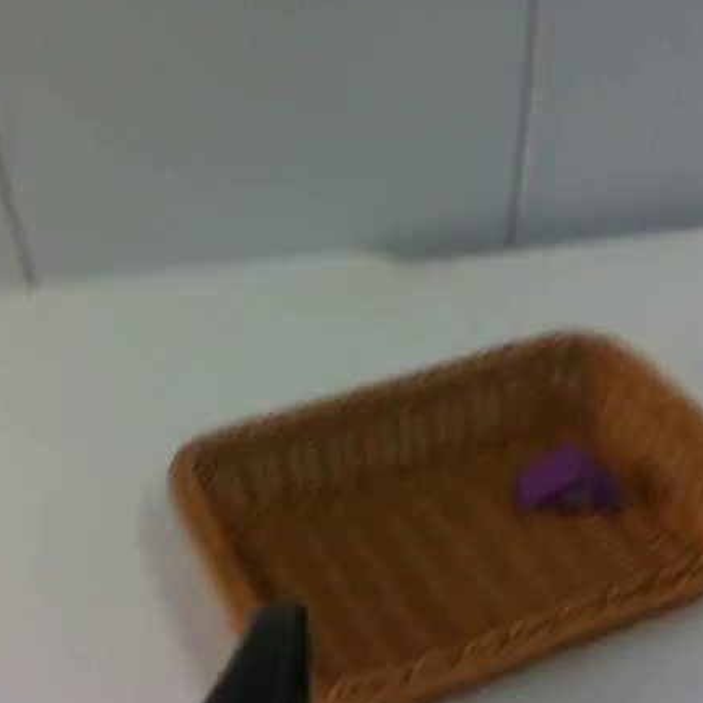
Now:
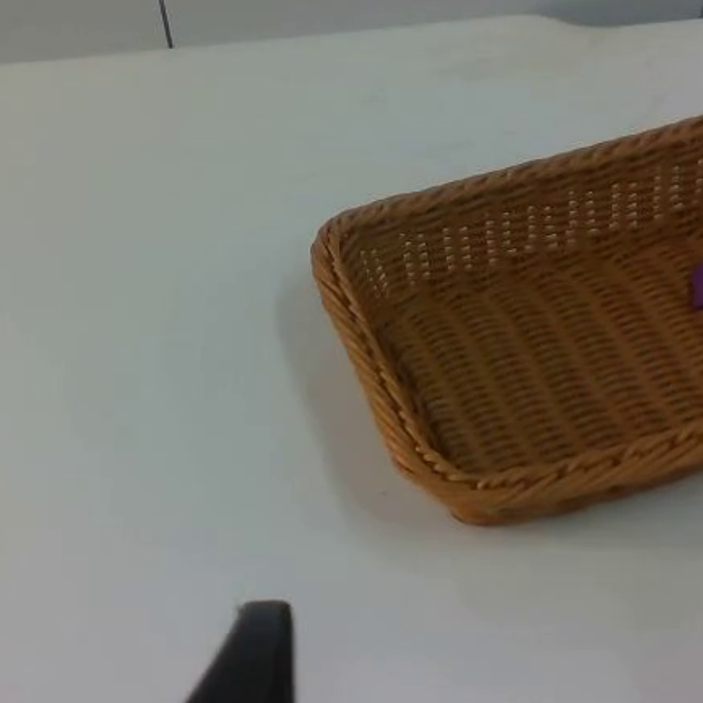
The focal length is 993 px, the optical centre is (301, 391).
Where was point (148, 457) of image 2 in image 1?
[9, 687]
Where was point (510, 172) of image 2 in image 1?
[348, 395]
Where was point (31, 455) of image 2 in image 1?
out of view
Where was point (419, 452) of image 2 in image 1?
hidden
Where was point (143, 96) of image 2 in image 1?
[5, 331]
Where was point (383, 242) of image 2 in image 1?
[237, 462]
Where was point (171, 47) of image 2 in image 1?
[31, 284]
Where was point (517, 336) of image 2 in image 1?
[365, 544]
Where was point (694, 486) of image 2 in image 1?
[532, 678]
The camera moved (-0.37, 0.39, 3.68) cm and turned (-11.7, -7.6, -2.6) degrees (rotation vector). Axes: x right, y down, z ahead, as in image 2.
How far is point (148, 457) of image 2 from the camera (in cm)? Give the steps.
In image 1: (9, 687)
Lens distortion: small
Without the rotation = (9, 687) rotated by (11.7, 7.6, 2.6) degrees = (148, 461)
Disparity in y = 461 - 457 = 4 px, too small to triangulate
Depth ≈ 51.5 cm
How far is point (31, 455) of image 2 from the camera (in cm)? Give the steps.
In image 1: out of view, so can't triangulate
Depth ≈ 52.2 cm
